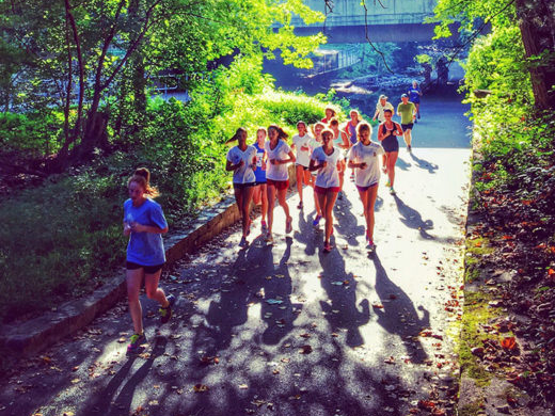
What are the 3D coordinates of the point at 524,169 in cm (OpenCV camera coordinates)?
(408, -64, 965)

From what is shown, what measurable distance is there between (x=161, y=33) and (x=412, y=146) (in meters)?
10.0

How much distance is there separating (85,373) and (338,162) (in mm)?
6062

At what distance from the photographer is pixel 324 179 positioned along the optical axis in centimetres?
956

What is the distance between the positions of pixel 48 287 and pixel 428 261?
17.8 feet

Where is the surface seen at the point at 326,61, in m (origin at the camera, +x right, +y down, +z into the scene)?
(5.72, -17.31, 68.62)

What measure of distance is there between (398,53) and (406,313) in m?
61.0

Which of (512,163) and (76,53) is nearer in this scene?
(512,163)

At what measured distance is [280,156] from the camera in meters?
10.4

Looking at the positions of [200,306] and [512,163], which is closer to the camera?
[200,306]

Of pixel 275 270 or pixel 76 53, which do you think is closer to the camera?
pixel 275 270

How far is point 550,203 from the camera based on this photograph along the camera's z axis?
812 cm

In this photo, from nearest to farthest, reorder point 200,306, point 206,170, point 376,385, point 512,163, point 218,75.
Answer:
point 376,385 → point 200,306 → point 512,163 → point 206,170 → point 218,75

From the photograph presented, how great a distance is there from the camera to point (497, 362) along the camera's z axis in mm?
4992

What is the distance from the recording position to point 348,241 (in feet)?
33.4

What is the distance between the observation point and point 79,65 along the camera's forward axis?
12.8m

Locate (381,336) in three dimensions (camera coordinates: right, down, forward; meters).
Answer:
(1.13, 1.39, 6.32)

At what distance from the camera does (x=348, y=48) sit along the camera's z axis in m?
67.4

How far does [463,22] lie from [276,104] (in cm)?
793

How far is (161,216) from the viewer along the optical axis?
240 inches

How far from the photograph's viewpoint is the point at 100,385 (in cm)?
542

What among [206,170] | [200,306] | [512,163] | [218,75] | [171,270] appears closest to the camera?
[200,306]

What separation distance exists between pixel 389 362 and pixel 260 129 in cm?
552
